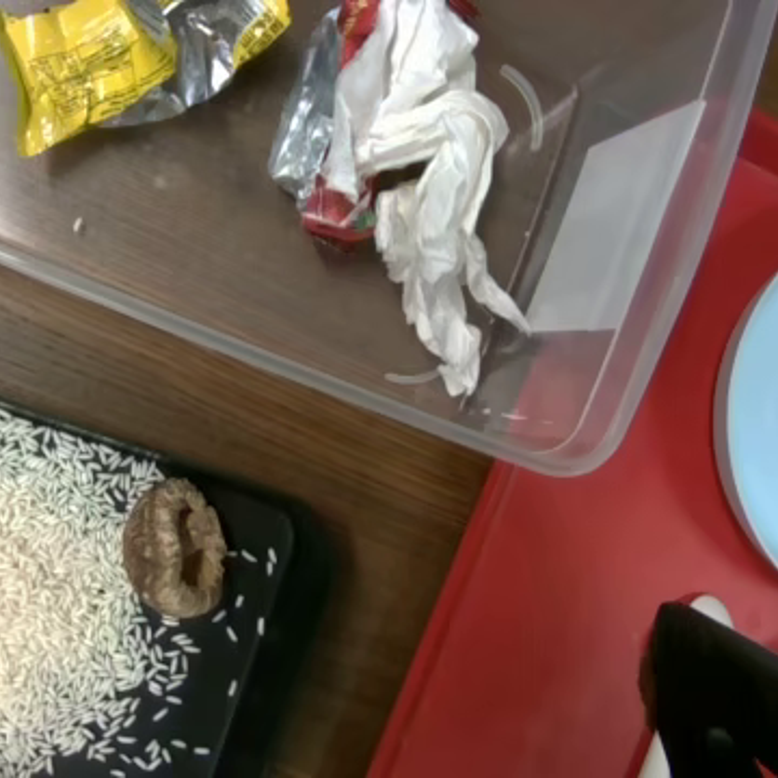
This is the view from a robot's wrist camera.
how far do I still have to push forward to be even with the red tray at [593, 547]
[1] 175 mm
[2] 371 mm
[1] 175 mm

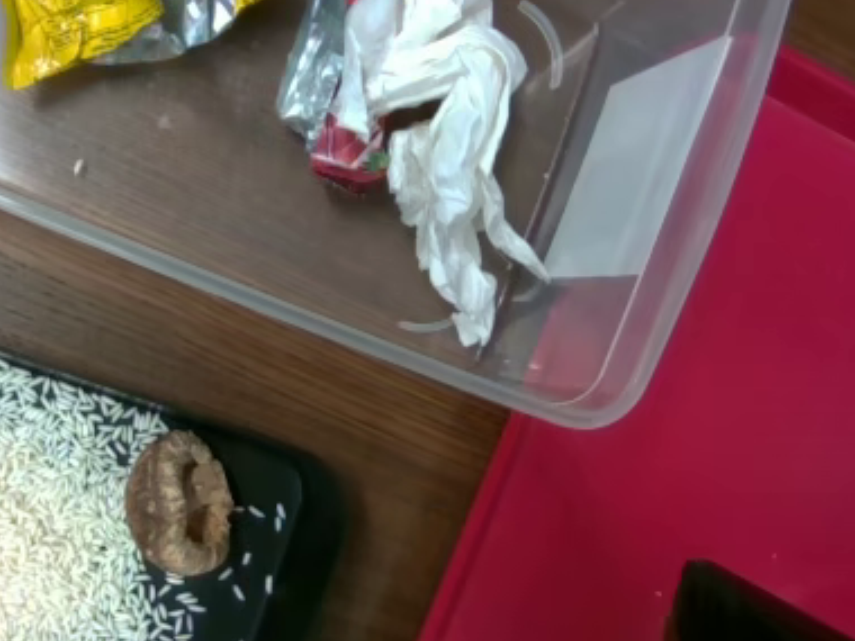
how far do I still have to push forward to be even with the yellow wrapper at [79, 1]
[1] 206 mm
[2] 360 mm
[1] 206 mm

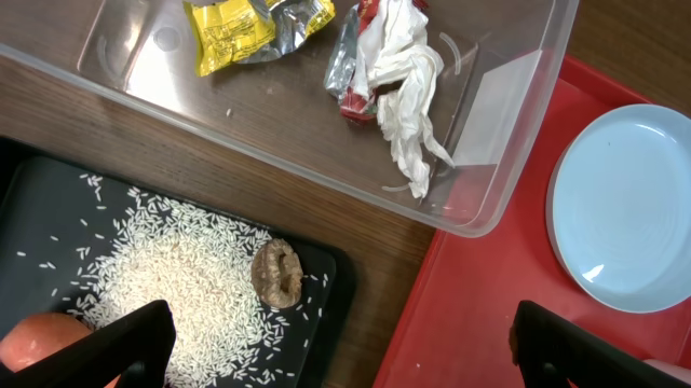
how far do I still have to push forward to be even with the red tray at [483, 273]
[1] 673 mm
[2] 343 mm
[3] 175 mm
[3] 175 mm

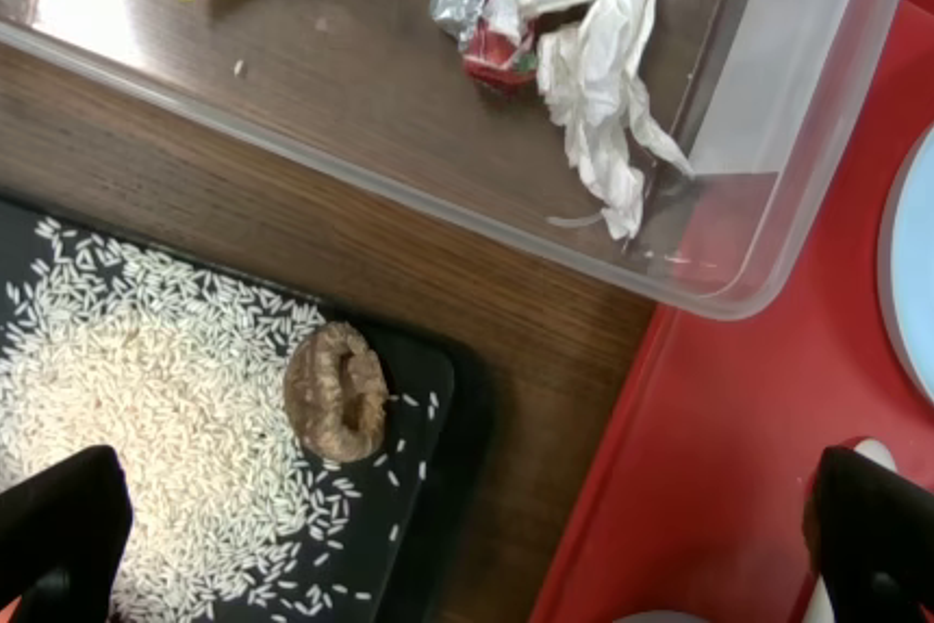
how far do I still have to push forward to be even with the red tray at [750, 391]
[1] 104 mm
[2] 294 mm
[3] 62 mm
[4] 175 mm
[4] 175 mm

